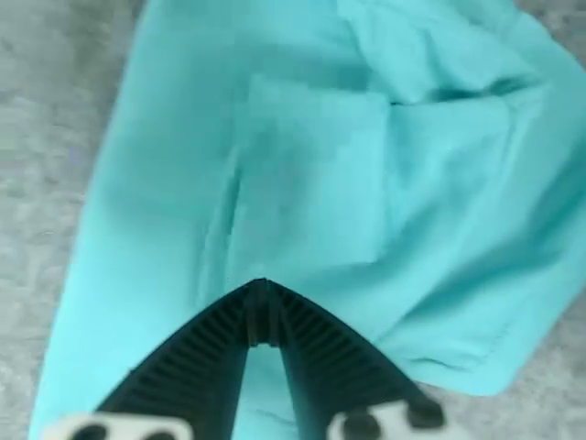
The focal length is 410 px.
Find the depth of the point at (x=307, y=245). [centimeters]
About 16.0 centimeters from the camera.

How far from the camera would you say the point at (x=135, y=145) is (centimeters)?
Roughly 15.4 centimeters.

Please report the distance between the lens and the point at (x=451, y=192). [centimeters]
Close to 15.1 centimeters.

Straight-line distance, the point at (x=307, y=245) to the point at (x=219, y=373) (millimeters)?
Approximately 76 millimeters.

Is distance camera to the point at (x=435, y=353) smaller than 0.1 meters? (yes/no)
No.

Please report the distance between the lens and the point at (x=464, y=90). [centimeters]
Roughly 14.0 centimeters from the viewpoint.

